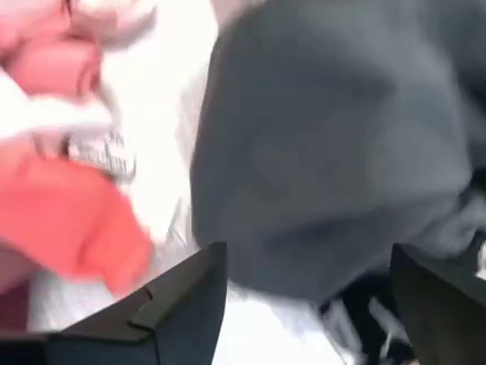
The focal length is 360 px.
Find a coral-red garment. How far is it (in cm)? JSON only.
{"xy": [51, 206], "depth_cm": 24.2}
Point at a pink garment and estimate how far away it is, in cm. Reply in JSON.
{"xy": [17, 33], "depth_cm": 25.4}
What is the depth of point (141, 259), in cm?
26.2
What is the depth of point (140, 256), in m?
0.264
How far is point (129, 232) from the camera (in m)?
0.272
